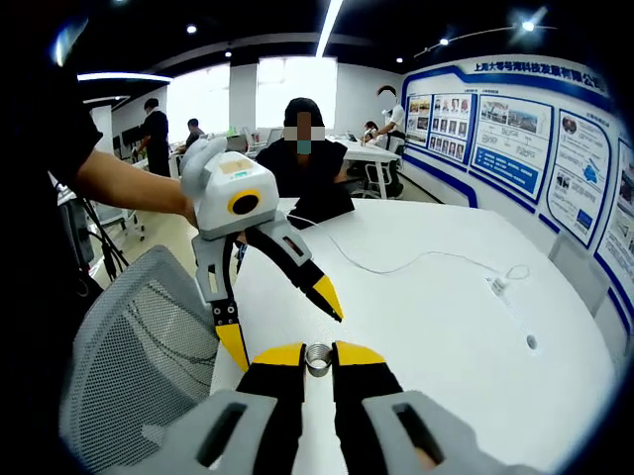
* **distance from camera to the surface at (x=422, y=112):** 3.02 m
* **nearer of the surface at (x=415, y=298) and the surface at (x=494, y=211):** The surface at (x=415, y=298)
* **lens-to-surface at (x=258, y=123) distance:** 3.85 m
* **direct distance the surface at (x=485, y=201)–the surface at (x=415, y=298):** 2.55 m
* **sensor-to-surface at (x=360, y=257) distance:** 0.47 m
